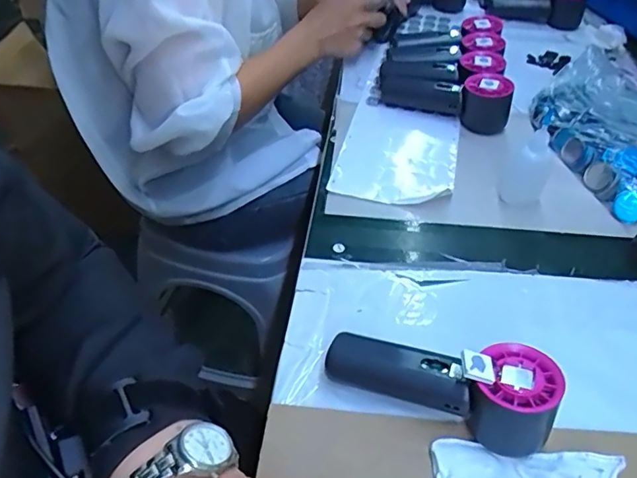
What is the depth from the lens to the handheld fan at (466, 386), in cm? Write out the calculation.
Edge pixels: (336, 335), (550, 432)
True size across the view ~ 16.2 cm
Size in pixels = sqrt((550 - 336)**2 + (432 - 335)**2) = 235 px
Focal length ~ 520 px
Distance from the camera = focal length * true size / size in pixels = 520 * 16.2 / 235 = 35.8 cm
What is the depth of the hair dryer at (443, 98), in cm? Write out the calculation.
Edge pixels: (380, 100), (512, 100)
True size across the view ~ 16.2 cm
Size in pixels = 512 - 380 = 132 px
Distance from the camera = focal length * true size / size in pixels = 520 * 16.2 / 132 = 63.8 cm
